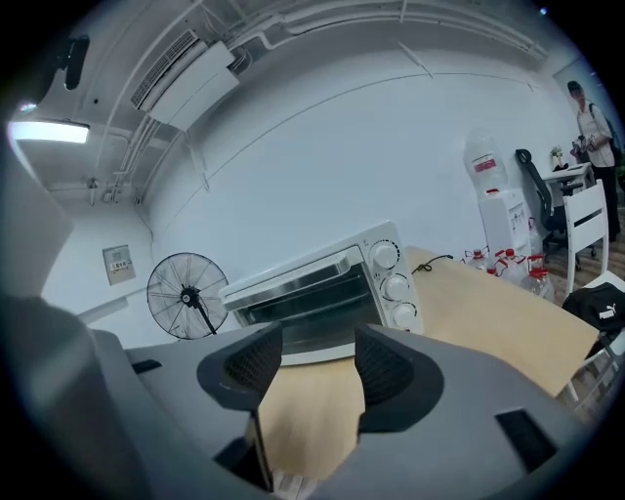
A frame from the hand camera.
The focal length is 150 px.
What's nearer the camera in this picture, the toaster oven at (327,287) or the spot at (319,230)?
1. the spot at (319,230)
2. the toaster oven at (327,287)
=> 2. the toaster oven at (327,287)
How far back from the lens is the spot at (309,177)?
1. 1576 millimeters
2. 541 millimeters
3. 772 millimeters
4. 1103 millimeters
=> 4. 1103 millimeters
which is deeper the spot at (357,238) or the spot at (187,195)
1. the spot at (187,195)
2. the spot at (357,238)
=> 1. the spot at (187,195)
